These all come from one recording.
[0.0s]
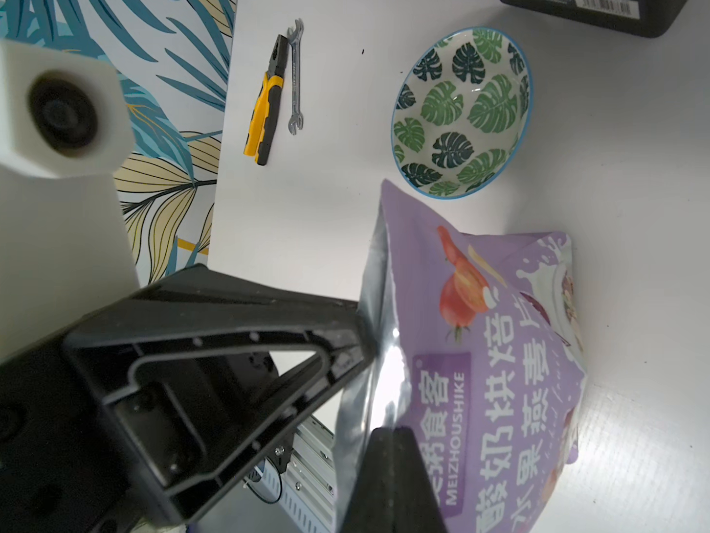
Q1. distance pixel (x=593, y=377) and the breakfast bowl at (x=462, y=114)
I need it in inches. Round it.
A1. 9 inches

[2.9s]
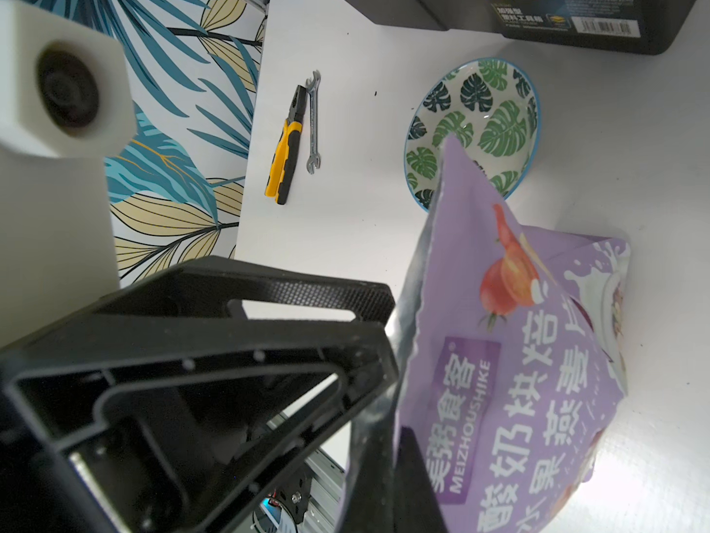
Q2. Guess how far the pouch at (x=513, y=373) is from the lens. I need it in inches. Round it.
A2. 4 inches

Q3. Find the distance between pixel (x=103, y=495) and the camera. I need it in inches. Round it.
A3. 3 inches

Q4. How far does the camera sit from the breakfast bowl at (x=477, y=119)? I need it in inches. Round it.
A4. 12 inches

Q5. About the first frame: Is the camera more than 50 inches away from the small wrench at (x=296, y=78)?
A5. no

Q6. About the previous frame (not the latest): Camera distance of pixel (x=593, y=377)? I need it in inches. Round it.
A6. 9 inches

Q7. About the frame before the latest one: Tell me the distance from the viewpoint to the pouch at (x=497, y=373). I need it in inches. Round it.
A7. 5 inches

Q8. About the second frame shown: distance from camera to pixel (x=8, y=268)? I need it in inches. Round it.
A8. 4 inches

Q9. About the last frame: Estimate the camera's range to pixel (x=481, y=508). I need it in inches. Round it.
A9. 4 inches

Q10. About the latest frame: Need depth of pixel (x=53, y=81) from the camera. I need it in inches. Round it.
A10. 4 inches

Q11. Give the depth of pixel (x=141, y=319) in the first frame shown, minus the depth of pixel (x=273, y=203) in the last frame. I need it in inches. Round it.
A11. -19 inches

